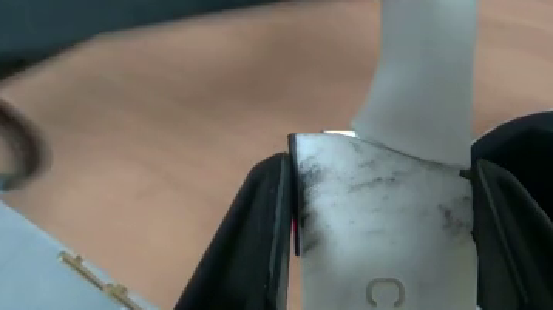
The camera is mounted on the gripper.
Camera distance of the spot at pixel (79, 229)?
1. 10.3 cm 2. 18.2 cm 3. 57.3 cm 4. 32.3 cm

3.

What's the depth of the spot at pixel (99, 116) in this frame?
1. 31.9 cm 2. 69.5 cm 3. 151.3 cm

2.

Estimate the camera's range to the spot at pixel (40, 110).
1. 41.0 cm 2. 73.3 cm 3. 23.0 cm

2.

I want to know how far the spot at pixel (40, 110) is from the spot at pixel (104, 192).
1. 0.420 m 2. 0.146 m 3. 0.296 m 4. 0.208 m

4.

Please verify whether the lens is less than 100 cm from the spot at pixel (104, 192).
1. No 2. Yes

2.

